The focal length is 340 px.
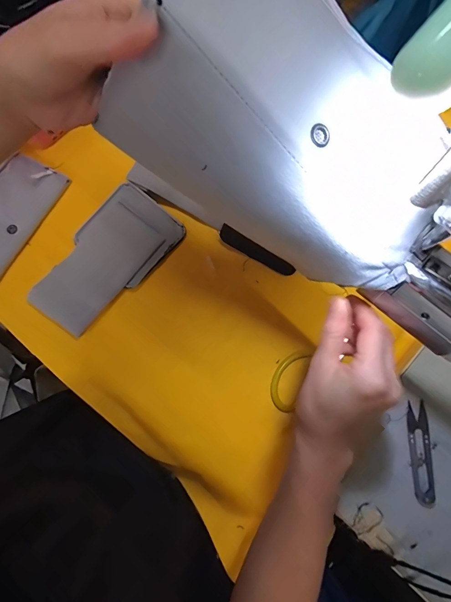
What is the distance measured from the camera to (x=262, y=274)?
50.0 centimetres

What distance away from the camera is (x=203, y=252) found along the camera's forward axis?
1.667 feet

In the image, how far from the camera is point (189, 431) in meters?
0.47

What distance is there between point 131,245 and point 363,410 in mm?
386

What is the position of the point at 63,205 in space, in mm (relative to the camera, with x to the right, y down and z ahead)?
(-259, -152, 539)

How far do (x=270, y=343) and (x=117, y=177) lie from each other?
38.9cm

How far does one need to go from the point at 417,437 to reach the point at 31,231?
590 mm

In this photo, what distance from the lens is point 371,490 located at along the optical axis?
0.37 m

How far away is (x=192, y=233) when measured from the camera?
0.51 m

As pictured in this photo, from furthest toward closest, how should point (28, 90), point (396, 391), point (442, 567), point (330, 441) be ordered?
1. point (442, 567)
2. point (330, 441)
3. point (396, 391)
4. point (28, 90)

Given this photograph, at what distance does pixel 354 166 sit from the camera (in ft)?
0.72

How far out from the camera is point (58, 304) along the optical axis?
0.47 meters

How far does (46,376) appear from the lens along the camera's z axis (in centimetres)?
73.6

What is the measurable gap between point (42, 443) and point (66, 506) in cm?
8.0

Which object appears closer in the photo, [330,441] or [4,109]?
[4,109]

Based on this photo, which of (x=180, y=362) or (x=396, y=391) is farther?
(x=180, y=362)

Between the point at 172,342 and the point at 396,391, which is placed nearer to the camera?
the point at 396,391

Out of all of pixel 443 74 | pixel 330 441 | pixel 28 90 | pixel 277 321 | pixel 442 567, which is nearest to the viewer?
pixel 443 74

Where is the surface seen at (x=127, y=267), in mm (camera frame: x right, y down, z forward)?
(-145, -50, 497)

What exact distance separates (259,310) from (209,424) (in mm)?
176

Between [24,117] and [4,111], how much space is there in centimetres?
1.2

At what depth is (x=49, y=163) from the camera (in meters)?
0.55

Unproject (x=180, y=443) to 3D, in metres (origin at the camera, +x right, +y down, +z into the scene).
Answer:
(-0.063, 0.199, 0.471)
